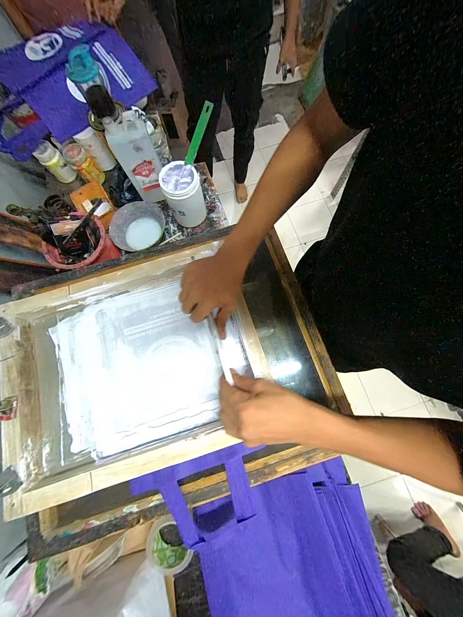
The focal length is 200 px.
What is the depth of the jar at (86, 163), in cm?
62.5
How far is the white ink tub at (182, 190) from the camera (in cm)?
56.1
